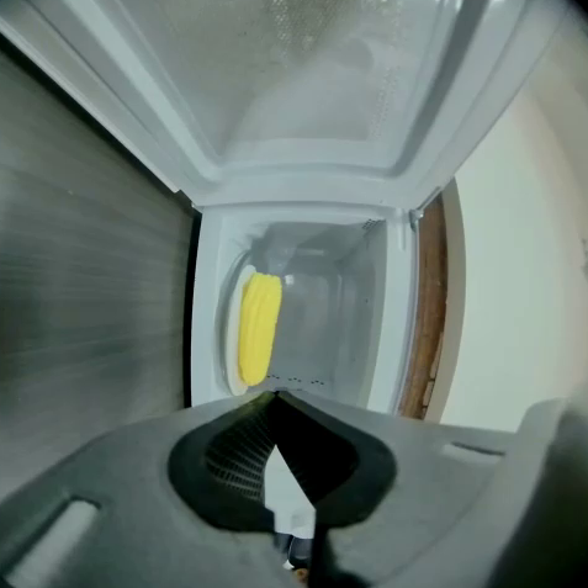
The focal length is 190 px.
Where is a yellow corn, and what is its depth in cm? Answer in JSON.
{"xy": [261, 295], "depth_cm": 23.3}
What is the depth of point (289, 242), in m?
0.356
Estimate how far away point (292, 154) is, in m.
0.117
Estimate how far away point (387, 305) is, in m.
0.167
